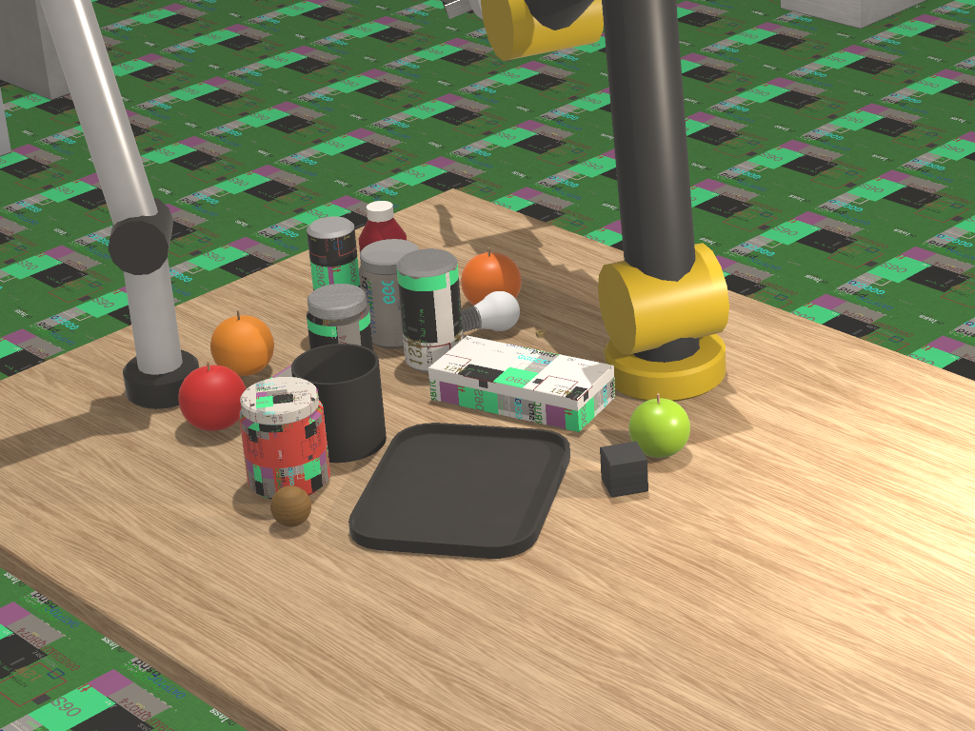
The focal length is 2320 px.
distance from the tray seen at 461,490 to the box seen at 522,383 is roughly 0.17 m
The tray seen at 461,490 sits 2.30 m from the camera.
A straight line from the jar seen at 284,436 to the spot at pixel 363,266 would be 0.34 m long.
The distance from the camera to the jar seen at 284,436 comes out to 2.27 m.
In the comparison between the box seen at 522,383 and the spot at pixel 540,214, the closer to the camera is the box seen at 522,383.
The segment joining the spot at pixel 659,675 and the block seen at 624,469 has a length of 0.31 m.
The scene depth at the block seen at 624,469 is 2.26 m.
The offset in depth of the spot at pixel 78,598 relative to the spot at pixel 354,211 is -2.52 m.
